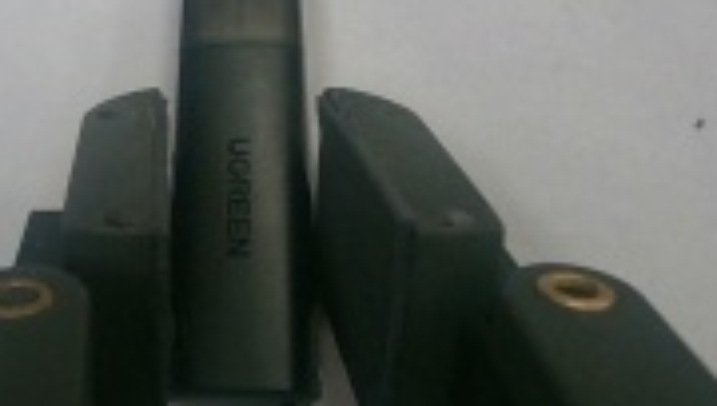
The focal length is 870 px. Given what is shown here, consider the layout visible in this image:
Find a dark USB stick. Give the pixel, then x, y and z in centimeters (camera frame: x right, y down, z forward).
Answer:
(240,45), at (-1.4, -1.9, 10.1)

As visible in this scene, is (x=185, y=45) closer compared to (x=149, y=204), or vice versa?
(x=149, y=204)

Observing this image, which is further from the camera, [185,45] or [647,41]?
[647,41]

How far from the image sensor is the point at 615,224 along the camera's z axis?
115mm

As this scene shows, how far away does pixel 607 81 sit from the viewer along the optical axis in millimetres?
122

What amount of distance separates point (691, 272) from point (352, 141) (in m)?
0.048

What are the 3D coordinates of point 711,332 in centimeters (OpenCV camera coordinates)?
(4.0, 1.5, 11.2)

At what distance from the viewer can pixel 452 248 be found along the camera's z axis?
7.8cm

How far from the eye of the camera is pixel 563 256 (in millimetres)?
114

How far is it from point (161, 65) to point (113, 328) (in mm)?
48

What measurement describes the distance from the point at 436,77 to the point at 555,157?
18 millimetres

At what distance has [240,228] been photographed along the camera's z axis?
3.71 inches

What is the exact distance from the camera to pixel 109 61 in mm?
118

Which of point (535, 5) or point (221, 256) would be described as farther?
point (535, 5)

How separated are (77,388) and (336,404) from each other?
0.042 metres

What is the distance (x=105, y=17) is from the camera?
0.120 meters

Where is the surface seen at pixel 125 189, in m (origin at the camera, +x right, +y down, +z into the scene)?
(-0.023, -0.001, 0.081)

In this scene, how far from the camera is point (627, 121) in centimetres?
12.0
